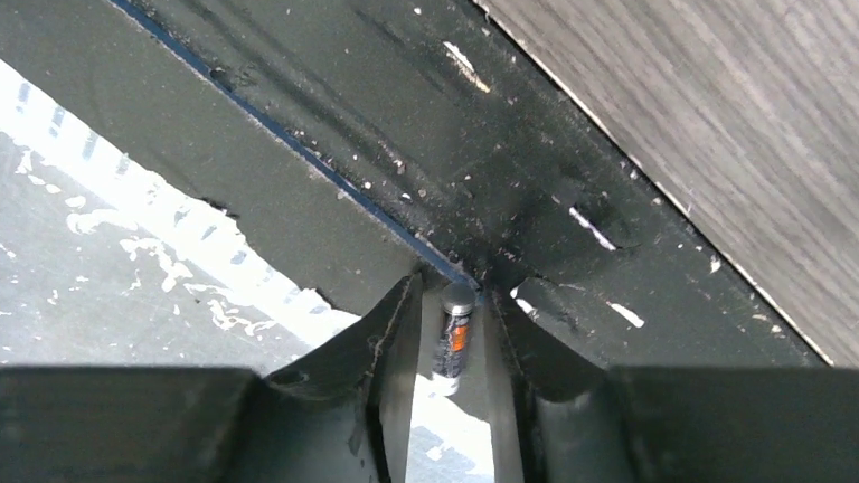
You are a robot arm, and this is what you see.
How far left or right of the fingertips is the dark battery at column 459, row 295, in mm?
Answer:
Right 3 mm
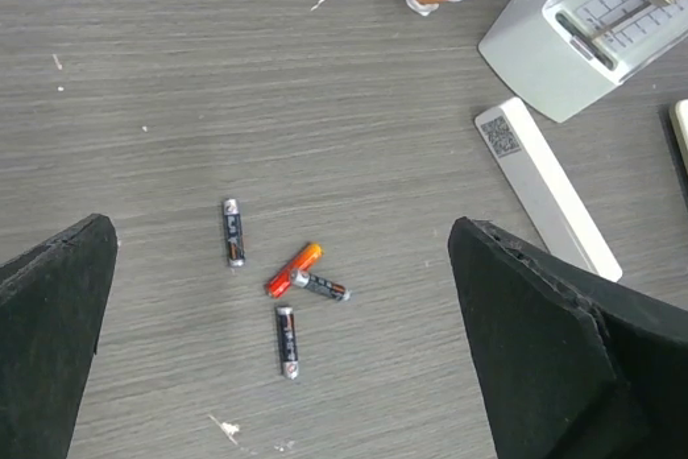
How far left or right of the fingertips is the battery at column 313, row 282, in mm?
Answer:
Right 10 mm
